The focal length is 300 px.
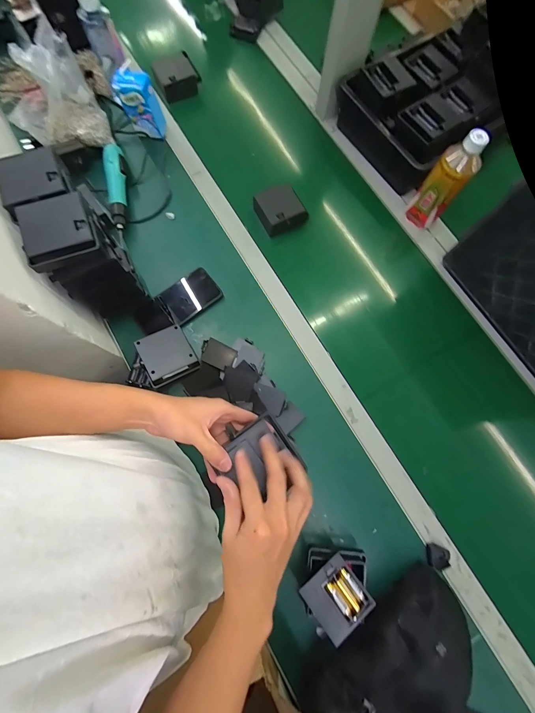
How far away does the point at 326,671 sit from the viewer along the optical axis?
429mm

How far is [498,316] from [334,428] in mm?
377

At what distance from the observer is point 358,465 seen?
540 millimetres

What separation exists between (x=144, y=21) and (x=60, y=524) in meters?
1.802

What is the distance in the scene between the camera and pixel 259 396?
1.763 ft

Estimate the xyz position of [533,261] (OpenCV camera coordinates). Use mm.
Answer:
(423, -152, 479)

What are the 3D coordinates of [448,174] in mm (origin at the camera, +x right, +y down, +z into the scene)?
(329, -329, 545)

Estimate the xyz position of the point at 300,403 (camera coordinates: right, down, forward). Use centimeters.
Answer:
(6.8, 9.8, 62.7)

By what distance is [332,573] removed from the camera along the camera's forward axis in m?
0.452

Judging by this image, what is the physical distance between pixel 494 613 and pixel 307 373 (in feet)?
1.617

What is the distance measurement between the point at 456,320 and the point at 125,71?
1.024 m

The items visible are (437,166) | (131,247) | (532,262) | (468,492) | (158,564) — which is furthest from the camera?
(468,492)

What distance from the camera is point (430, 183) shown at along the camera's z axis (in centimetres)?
57.6

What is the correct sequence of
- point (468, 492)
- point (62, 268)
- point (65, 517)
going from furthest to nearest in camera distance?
point (468, 492) > point (62, 268) > point (65, 517)

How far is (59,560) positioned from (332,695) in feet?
1.449

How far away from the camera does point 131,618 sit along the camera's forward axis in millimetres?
246

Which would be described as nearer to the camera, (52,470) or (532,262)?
(52,470)

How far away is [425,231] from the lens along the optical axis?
2.173 feet

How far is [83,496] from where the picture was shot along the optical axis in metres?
0.255

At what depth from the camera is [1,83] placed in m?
0.726

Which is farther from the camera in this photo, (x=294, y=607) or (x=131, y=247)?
(x=131, y=247)

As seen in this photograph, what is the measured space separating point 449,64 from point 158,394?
868 millimetres

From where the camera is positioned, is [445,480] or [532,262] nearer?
[532,262]
